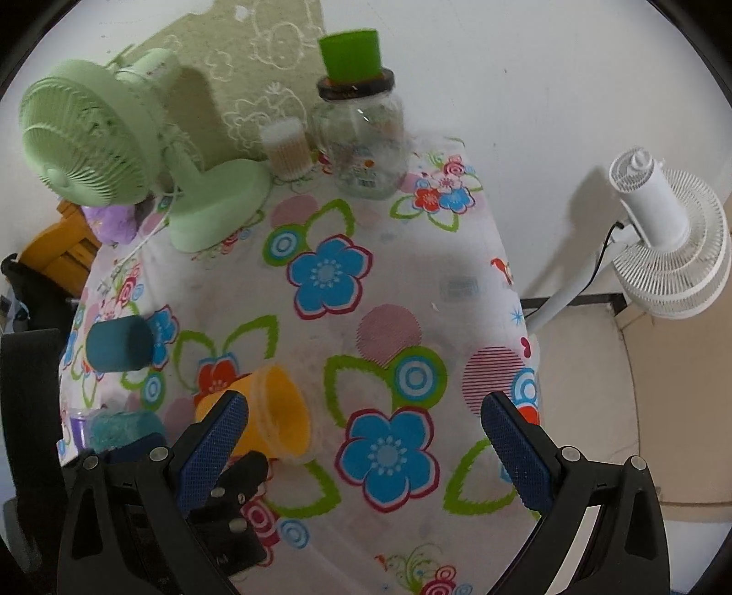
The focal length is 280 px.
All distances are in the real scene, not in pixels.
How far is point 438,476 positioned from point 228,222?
352 mm

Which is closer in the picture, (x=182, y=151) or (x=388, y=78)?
(x=388, y=78)

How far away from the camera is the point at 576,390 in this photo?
81.6 cm

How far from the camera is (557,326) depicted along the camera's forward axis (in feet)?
3.021

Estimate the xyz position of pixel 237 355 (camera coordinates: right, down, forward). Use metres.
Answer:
(-0.120, 0.041, 0.245)

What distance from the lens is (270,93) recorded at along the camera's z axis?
11.03 inches

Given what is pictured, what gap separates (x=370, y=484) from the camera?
0.187 m

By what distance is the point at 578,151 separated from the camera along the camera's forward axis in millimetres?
327

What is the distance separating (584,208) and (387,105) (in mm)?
529

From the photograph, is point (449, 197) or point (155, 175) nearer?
point (155, 175)

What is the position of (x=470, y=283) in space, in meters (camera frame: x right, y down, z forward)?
(0.098, -0.027, 0.244)

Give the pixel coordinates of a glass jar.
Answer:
[362,142]

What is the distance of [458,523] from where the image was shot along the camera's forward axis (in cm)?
16.2

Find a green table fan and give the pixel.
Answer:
[92,137]

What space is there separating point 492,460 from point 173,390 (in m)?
0.308

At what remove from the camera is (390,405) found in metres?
0.211

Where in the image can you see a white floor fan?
(668, 243)

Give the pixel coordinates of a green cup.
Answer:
(350, 55)

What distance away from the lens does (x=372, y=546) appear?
0.163 metres

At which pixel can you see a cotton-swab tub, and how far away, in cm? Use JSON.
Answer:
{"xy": [286, 147], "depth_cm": 29.4}

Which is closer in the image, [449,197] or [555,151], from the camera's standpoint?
[449,197]

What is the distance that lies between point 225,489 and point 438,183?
1.137ft
